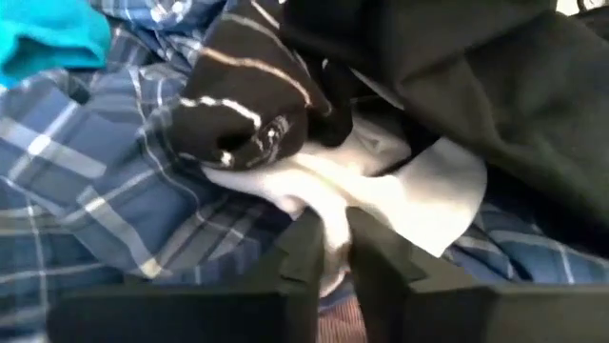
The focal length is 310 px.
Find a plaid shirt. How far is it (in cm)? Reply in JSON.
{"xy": [108, 217], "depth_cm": 10.0}
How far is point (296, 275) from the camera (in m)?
0.060
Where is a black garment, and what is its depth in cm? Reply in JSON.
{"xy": [254, 108], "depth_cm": 10.5}
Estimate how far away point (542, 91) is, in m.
0.108
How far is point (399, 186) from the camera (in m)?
0.130
